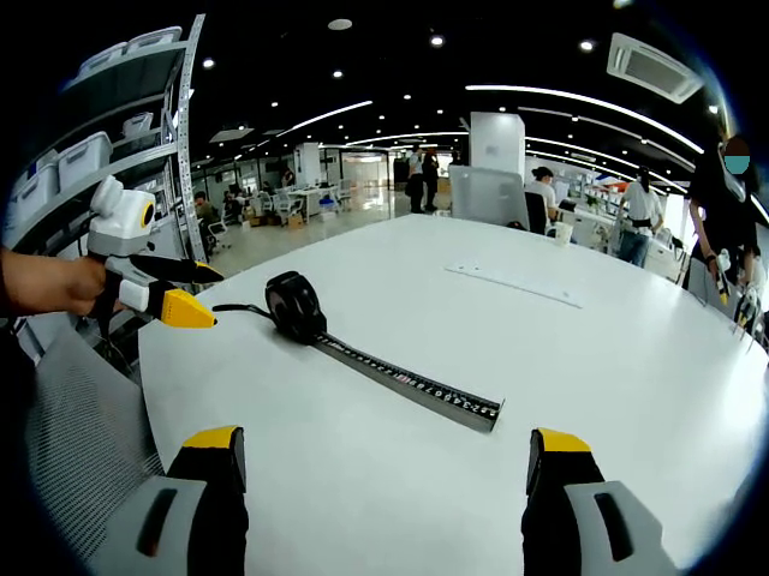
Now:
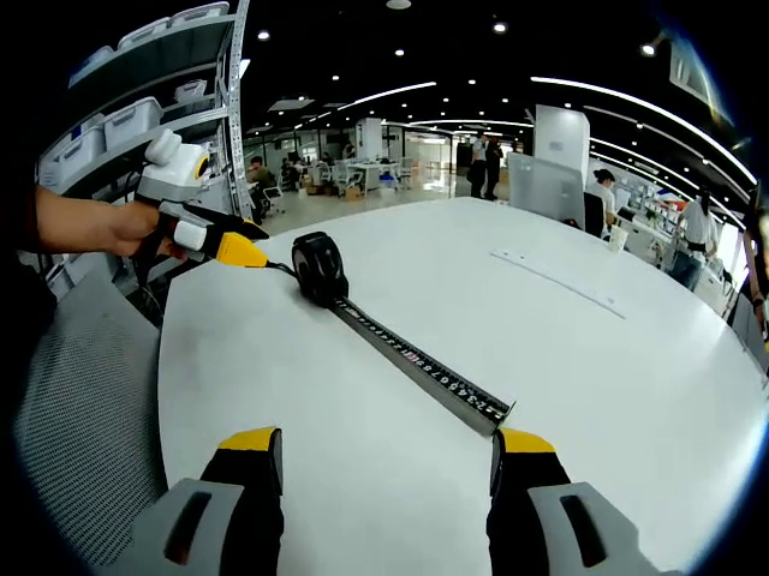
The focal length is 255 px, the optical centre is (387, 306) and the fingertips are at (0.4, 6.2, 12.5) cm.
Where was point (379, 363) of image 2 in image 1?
[372, 389]
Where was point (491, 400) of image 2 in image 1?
[483, 402]
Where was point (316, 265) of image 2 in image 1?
[295, 305]
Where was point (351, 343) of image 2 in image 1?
[340, 375]
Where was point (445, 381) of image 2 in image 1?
[439, 394]
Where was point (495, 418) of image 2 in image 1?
[490, 416]
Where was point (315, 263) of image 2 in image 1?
[293, 303]
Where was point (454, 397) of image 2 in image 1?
[451, 407]
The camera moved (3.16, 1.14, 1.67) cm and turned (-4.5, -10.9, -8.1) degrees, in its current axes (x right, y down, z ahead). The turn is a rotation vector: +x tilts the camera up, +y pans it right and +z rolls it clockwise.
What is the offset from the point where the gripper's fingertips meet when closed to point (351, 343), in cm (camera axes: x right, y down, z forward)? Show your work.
In image 1: (340, 375)
Lens distortion: small
Without the rotation = (340, 375) rotated by (4.5, 10.9, 8.1) degrees = (382, 349)
Parallax in x = 382 − 351 = 31 px
Pixels from centre = 382 − 387 = -5 px
Depth = (focal length × move right − pixels from centre × move ahead) ÷ parallax = (255 × 3.16 − (-5) × 1.67) ÷ 31 = (805.8 − (-8.35)) ÷ 31 = 814.15 ÷ 31 = 26.3 cm
Right of the camera = (x − centre x) × depth ÷ focal length = (351 − 387) × 26.3 ÷ 255 = -3.7 cm
Down from the camera = (y − centre y) × depth ÷ focal length = (343 − 306) × 26.3 ÷ 255 = 3.8 cm
Offset = (right, down, depth) − fingertips = (-3.7, 3.8, 26.3) − (0.4, 6.2, 12.5) = (-4.1, -2.4, 13.8) cm
Between the fingers? no
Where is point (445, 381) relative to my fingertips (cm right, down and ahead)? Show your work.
In image 1: (439, 394)
Lens distortion: small
Without the rotation = (439, 394) rotated by (4.5, 10.9, 8.1) degrees = (478, 386)
Parallax in x = 478 − 445 = 33 px
Pixels from centre = 478 − 387 = 91 px
Depth = (focal length × move right − pixels from centre × move ahead) ÷ parallax = (255 × 3.16 − 91 × 1.67) ÷ 33 = (805.8 − 151.97) ÷ 33 = 653.83 ÷ 33 = 19.8 cm
Right of the camera ≈ 4.7 cm
Down from the camera ≈ 6.1 cm
Offset = (right, down, depth) − fingertips = (4.7, 6.1, 19.8) − (0.4, 6.2, 12.5) = (4.3, -0.1, 7.3) cm
Between the fingers? no
